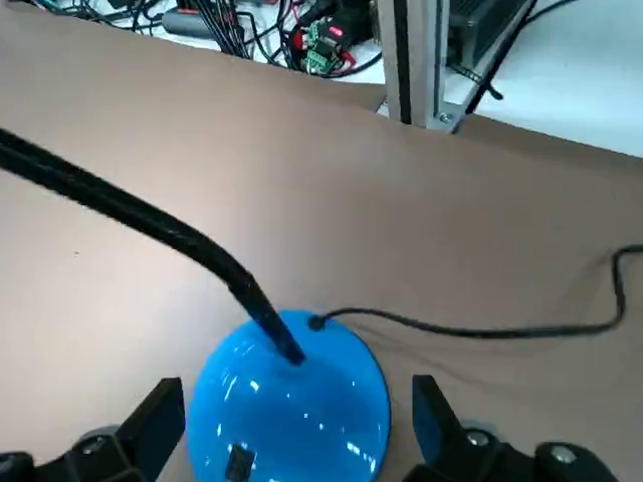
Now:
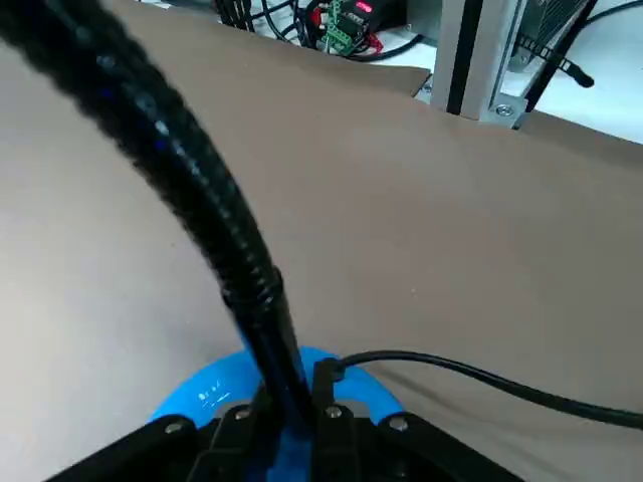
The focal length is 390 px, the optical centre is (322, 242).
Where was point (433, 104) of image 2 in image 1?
[391, 117]
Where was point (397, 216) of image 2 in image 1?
[362, 211]
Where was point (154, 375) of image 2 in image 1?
[198, 336]
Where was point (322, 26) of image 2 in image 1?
[304, 46]
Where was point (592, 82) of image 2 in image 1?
[501, 97]
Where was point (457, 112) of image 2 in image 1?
[409, 122]
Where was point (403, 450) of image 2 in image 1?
on the gripper
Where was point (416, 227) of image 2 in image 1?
[375, 218]
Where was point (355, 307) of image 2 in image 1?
[331, 280]
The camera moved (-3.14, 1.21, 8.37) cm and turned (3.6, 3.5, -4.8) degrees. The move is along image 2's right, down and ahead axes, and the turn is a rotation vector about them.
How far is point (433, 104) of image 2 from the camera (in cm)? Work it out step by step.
Match in image 1: (391, 117)
Lens distortion: small
Without the rotation = (391, 117) rotated by (-3.6, -3.5, 4.8) degrees = (375, 150)
Disparity in x = 375 - 433 = -58 px
Pixels from centre = 375 - 322 = 53 px
Depth = (focal length × move right - pixels from centre × move ahead) / disparity = (390 × (-3.14) - 53 × 8.37) / (-58) = (-1224.6 - 443.61) / (-58) = -1668.21 / (-58) = 28.8 cm
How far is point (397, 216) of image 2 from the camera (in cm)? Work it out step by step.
Match in image 1: (362, 211)
Lens distortion: small
Without the rotation = (362, 211) rotated by (-3.6, -3.5, 4.8) degrees = (339, 238)
Disparity in x = 339 - 397 = -58 px
Pixels from centre = 339 - 322 = 17 px
Depth = (focal length × move right - pixels from centre × move ahead) / disparity = (390 × (-3.14) - 17 × 8.37) / (-58) = (-1224.6 - 142.29) / (-58) = -1366.89 / (-58) = 23.6 cm
